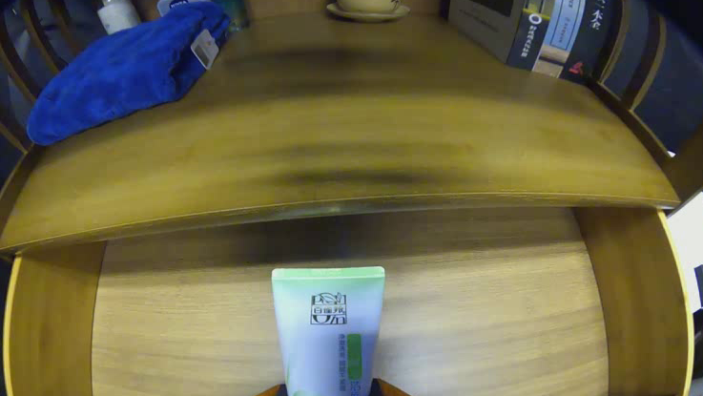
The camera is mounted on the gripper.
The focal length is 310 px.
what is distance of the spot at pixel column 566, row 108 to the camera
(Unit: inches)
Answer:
Approximately 9.3 inches.
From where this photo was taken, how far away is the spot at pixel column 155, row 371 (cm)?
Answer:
The camera is 19.4 centimeters from the spot at pixel column 155, row 371.
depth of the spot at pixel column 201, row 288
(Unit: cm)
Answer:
24.2 centimeters from the camera.
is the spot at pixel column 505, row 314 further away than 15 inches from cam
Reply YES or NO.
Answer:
NO
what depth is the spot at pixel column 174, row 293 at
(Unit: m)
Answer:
It's 0.239 meters away.
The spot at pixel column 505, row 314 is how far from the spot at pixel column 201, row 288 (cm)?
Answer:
About 27.2 centimeters apart.
